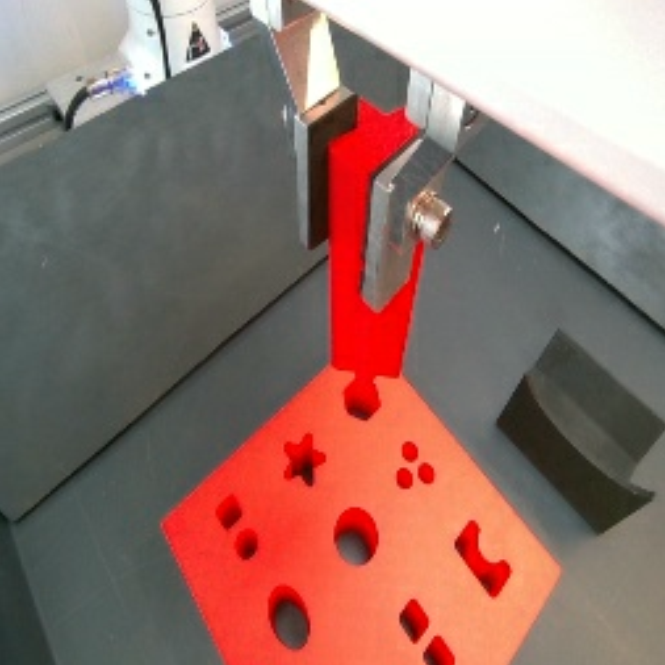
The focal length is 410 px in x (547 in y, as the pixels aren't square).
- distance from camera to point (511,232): 57 cm
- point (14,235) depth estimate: 35 cm
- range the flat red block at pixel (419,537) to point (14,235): 40 cm
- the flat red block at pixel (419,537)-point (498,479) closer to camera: the flat red block at pixel (419,537)
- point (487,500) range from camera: 35 cm
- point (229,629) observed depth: 30 cm
